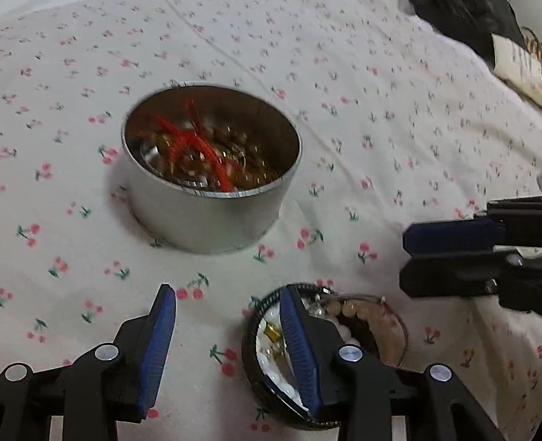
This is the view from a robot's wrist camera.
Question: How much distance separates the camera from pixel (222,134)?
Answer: approximately 206 millimetres

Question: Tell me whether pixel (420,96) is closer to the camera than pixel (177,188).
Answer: no

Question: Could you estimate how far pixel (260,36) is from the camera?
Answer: approximately 334 millimetres

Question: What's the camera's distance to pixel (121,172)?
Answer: approximately 181 millimetres

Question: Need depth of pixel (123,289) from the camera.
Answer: approximately 142 millimetres

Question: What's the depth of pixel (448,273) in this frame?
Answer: approximately 111 millimetres

